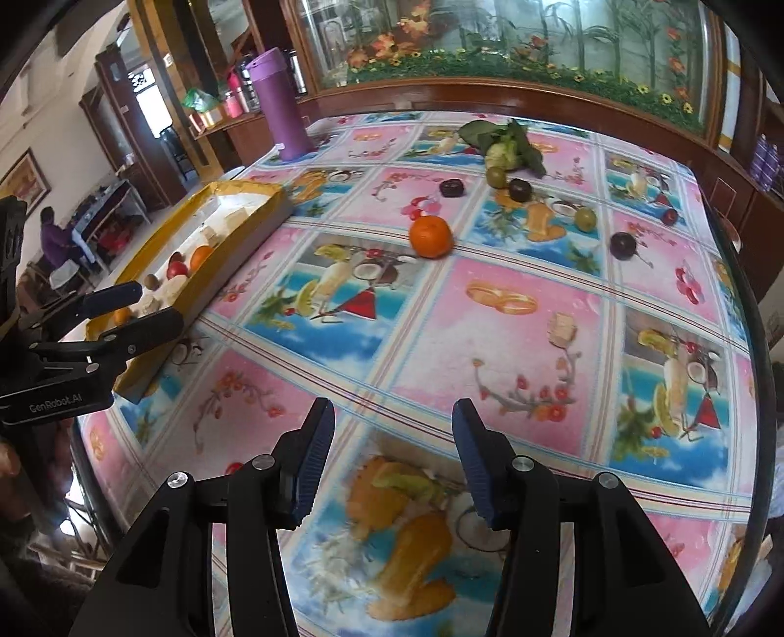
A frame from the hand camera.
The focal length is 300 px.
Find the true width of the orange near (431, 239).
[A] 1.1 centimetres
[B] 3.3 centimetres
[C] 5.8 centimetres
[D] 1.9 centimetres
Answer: [B]
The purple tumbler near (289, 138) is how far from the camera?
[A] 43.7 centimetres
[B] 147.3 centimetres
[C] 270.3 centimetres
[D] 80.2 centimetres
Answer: [A]
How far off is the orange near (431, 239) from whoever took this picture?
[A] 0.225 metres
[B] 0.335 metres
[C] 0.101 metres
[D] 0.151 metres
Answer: [A]
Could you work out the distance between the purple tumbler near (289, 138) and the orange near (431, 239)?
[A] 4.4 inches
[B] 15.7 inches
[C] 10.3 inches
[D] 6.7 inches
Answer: [B]
